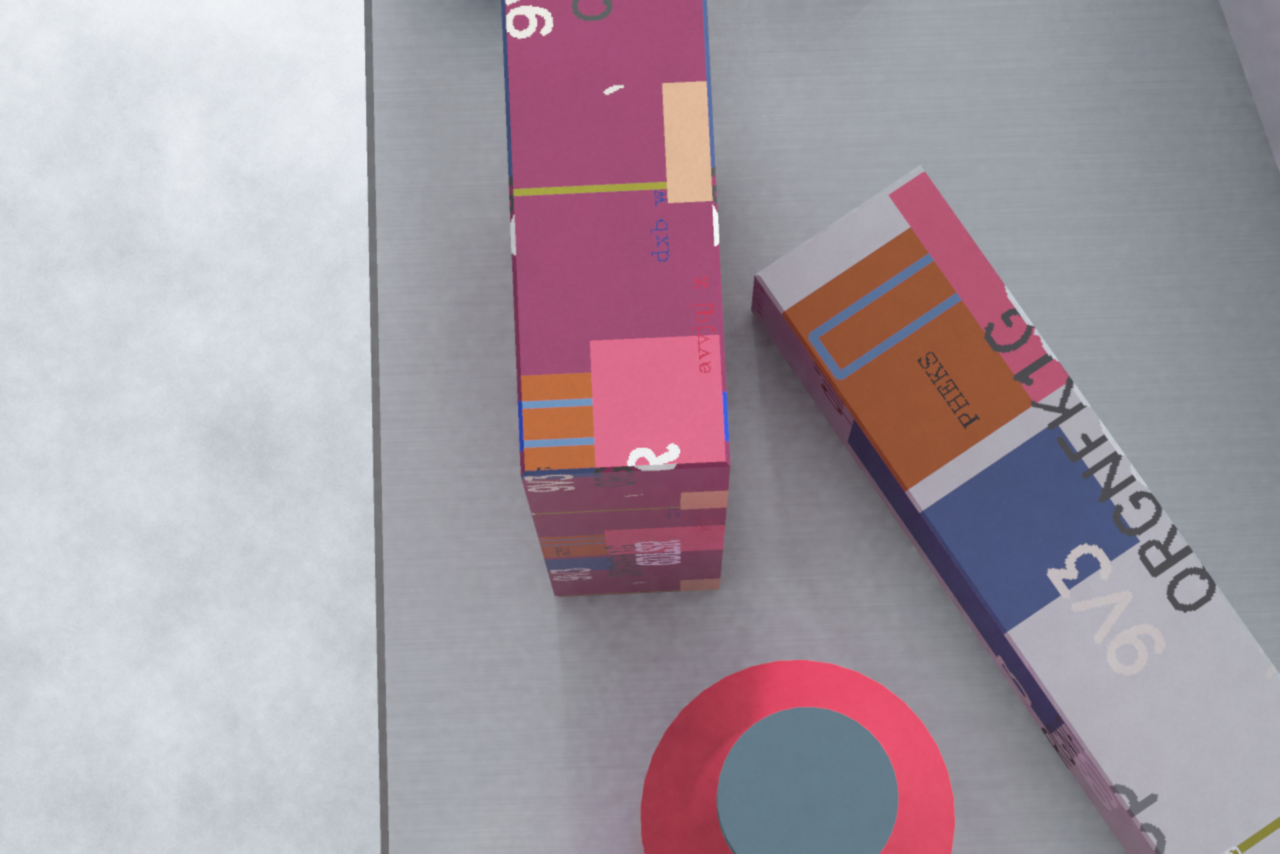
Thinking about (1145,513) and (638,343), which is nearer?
(638,343)

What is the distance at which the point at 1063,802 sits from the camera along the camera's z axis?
79.0cm

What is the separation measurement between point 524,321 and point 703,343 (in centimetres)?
3.1

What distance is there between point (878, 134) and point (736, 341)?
56 millimetres

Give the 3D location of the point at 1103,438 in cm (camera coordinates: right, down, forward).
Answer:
(9.5, 0.2, 76.3)

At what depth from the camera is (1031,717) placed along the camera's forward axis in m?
0.793

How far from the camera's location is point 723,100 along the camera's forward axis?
816 millimetres

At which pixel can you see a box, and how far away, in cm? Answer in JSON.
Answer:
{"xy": [617, 292], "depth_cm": 63.0}

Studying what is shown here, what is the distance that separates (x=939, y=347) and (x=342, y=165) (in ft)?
2.769

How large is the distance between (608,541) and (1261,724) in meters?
0.143

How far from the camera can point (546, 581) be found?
79.9cm

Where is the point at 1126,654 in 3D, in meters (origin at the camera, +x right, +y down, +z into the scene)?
(0.099, 0.046, 0.755)

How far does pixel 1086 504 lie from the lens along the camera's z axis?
2.495 ft

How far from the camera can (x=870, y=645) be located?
79.6 centimetres

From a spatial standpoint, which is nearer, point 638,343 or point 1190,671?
point 638,343

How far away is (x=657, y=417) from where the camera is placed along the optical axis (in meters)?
0.626

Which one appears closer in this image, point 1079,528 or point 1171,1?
point 1079,528

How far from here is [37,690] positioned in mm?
1548
